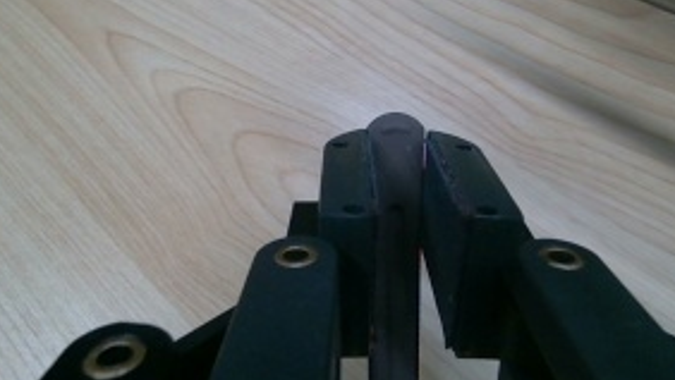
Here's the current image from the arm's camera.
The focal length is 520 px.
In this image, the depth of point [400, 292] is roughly 9 cm.
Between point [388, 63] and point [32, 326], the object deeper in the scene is point [388, 63].
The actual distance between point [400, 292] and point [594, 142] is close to 9 cm.
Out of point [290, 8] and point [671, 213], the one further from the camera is point [290, 8].
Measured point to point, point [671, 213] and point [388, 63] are 9 cm apart.
